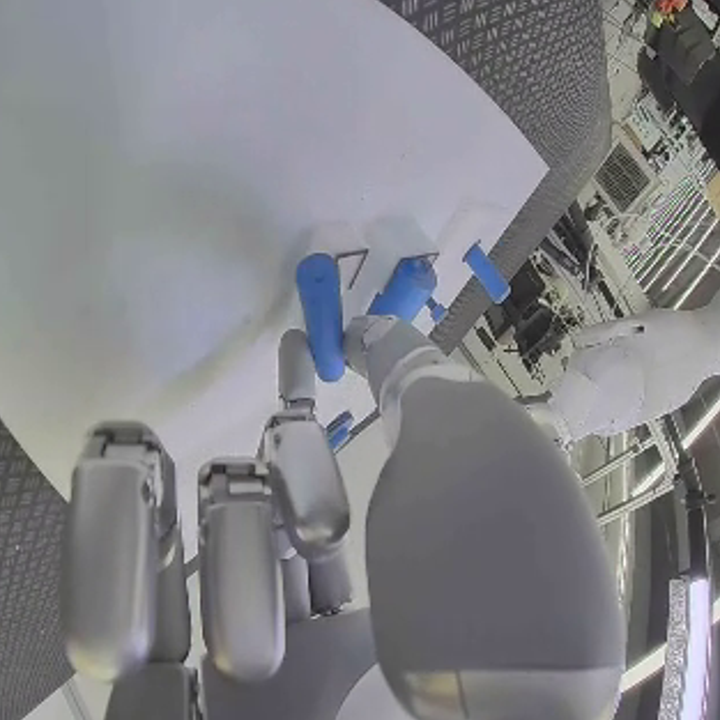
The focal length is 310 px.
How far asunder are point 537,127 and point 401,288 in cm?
16.1

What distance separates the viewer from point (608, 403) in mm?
284

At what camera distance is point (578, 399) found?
0.988 ft

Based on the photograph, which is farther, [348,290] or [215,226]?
[348,290]

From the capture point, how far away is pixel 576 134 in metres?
0.251

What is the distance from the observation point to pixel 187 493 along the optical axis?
17.4 centimetres

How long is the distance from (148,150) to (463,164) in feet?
0.495

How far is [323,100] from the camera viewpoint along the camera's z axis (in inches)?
3.13

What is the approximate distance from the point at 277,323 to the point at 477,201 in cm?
15.2

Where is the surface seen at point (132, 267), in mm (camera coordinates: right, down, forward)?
(-60, -22, 69)

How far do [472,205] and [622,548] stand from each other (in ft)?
7.701

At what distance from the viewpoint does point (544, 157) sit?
235mm

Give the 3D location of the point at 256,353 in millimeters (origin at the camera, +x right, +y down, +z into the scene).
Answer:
(-48, -3, 141)

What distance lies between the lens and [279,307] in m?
0.130

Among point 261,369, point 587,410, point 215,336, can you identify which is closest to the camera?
point 215,336

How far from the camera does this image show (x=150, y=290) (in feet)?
0.255

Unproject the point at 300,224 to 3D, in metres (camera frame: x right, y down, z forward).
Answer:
(-0.021, -0.039, 0.107)

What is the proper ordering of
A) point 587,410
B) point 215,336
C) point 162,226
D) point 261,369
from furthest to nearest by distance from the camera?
point 587,410 > point 261,369 > point 215,336 > point 162,226

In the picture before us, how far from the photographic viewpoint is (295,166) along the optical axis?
0.089 m

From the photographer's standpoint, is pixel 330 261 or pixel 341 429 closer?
pixel 330 261

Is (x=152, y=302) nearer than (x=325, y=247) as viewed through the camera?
Yes

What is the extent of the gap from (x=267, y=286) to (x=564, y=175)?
1.332 feet

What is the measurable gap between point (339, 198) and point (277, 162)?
3.3 cm
